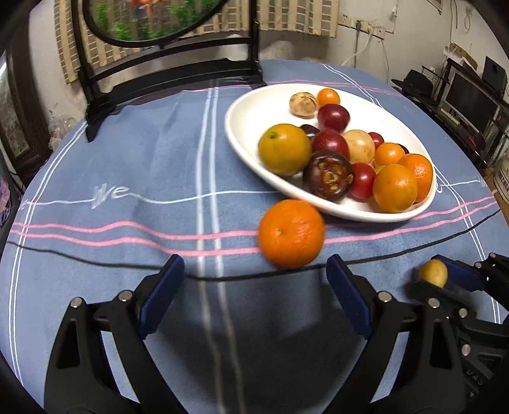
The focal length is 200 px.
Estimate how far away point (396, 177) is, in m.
0.11
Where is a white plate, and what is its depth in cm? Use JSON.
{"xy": [262, 108], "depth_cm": 23.8}
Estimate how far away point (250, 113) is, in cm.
22.4
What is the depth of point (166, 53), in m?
0.25
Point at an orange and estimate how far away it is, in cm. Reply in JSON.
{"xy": [292, 227], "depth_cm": 11.3}
